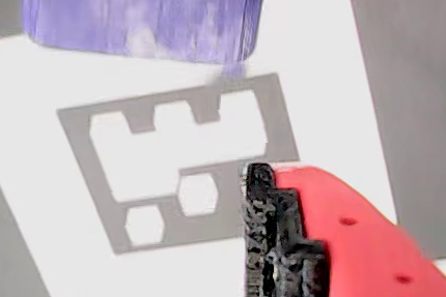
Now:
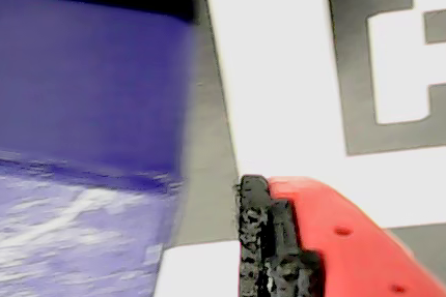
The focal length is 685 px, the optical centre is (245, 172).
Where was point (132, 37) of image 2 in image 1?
out of view
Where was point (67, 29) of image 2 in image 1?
out of view
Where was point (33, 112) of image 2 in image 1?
out of view
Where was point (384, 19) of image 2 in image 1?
out of view
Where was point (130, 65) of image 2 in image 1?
out of view
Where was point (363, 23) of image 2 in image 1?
out of view
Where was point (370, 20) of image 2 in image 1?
out of view
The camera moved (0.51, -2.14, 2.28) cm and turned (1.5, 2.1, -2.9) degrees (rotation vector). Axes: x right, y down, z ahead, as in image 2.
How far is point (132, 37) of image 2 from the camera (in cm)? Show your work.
Same point in image 1: out of view, so can't triangulate
Depth ≈ 5.5 cm
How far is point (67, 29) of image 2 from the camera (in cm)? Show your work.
Same point in image 1: out of view, so can't triangulate
Depth ≈ 5.4 cm
